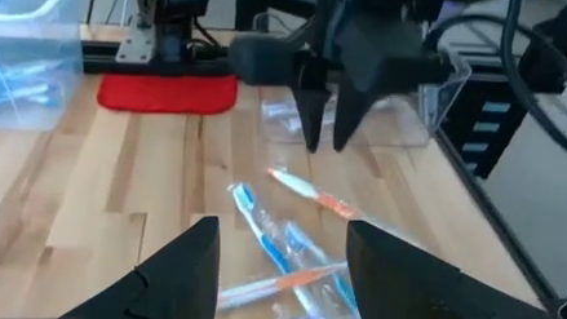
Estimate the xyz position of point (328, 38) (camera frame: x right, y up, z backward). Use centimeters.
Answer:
(3.4, 9.3, -32.6)

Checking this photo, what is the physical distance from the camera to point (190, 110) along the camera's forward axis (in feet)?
1.816

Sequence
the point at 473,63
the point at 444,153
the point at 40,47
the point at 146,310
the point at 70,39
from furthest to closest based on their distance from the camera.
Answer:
the point at 473,63
the point at 444,153
the point at 70,39
the point at 40,47
the point at 146,310

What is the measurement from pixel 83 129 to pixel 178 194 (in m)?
0.166

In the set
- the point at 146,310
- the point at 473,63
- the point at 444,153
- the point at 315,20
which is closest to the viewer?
the point at 146,310

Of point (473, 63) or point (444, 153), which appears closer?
point (444, 153)

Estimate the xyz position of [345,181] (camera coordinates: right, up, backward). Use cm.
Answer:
(7.0, -2.5, -49.0)

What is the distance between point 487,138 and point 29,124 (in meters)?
0.721

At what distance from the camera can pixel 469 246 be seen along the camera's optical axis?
43.9cm

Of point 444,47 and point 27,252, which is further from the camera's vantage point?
point 444,47

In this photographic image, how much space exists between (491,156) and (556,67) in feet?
0.577

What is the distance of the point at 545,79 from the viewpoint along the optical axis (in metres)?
0.722

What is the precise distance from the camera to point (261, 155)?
505 mm

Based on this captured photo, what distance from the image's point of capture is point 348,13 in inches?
12.36

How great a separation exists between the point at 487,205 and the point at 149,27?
56.6cm

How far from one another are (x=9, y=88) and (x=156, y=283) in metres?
0.491

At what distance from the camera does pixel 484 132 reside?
75.4 cm

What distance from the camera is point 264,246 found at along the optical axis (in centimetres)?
39.5

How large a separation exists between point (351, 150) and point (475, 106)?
304 millimetres

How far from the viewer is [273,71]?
0.321 m

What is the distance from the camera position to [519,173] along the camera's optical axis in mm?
2017

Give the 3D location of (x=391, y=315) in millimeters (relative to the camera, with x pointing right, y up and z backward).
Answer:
(21, -30, -82)
